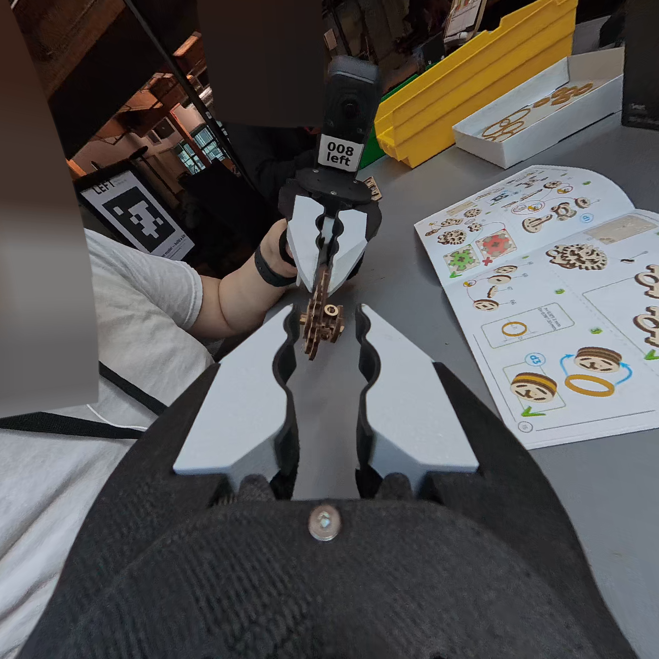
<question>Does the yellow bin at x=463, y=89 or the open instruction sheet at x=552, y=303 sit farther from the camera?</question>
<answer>the yellow bin</answer>
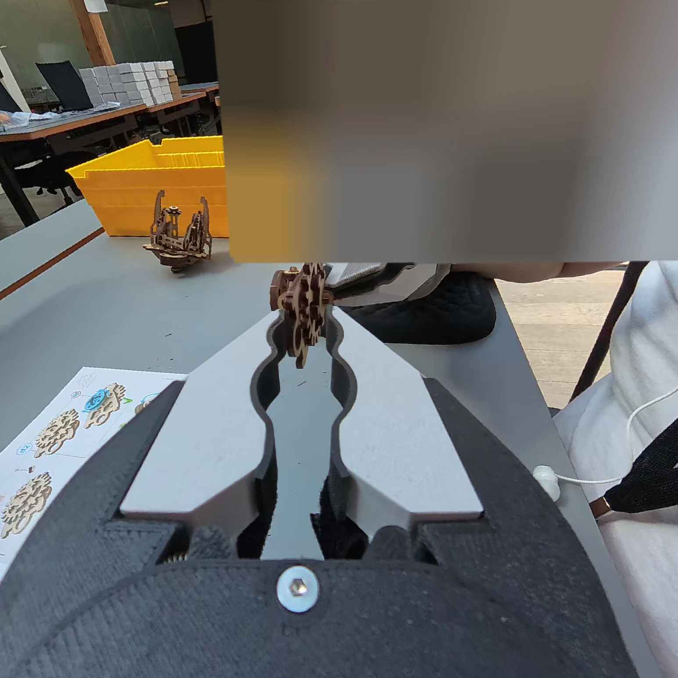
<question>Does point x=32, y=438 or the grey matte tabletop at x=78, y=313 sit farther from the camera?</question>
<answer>the grey matte tabletop at x=78, y=313</answer>
